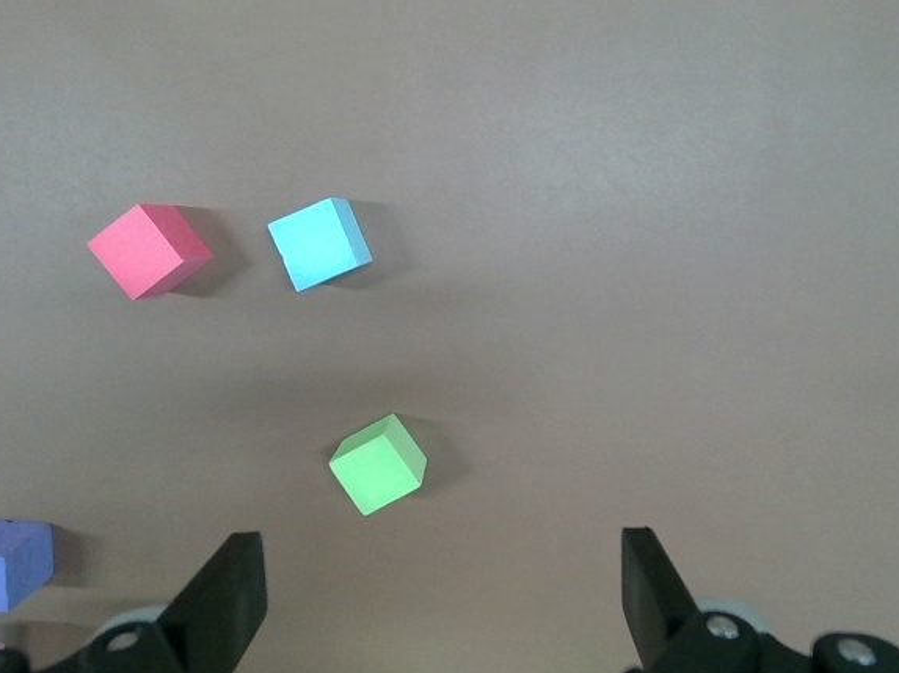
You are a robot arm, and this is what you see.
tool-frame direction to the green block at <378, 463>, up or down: down
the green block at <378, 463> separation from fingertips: 0.383 meters
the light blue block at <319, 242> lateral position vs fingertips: left: 0.123 meters
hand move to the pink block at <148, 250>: left: 0.267 meters, up: 0.075 meters and forward: 0.353 meters
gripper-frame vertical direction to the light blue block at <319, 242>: up
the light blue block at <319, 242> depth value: 0.501 meters
